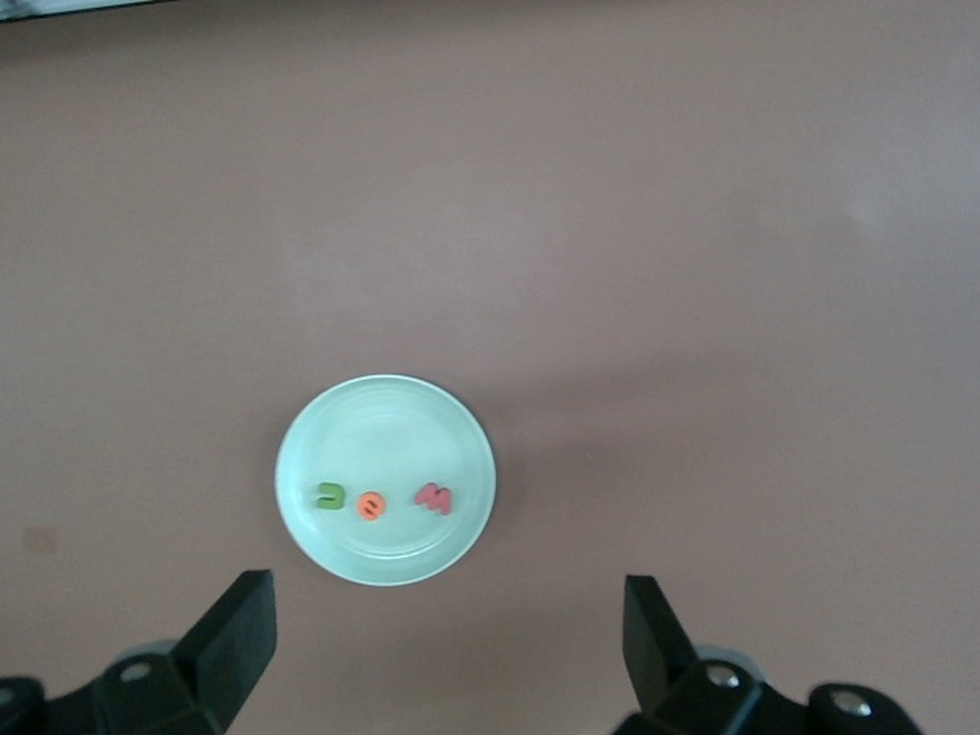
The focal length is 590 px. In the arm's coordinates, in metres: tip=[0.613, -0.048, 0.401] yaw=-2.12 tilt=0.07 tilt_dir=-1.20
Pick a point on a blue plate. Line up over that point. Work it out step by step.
Blue plate: pixel (386, 435)
Spot straight below the gripper: (460, 411)
Error right in the picture ~ -0.071 m
Error up in the picture ~ -0.024 m
Picture right, in the arm's axes = (cos(yaw), sin(yaw)) = (cos(-2.12), sin(-2.12)) = (-0.522, -0.853)
Picture up, in the arm's axes = (-sin(yaw), cos(yaw)) = (0.853, -0.522)
Move = error right * picture right + error up * picture up = -0.071 * (-0.522, -0.853) + (-0.024) * (0.853, -0.522) = (0.017, 0.073) m
Target = tip + move = (0.613, -0.048) + (0.017, 0.073) = (0.630, 0.025) m
Length of the move = sqrt(0.017**2 + 0.073**2) = 0.075 m
Already lined up (within 0.02 m)? 0.075 >= 0.02, so no
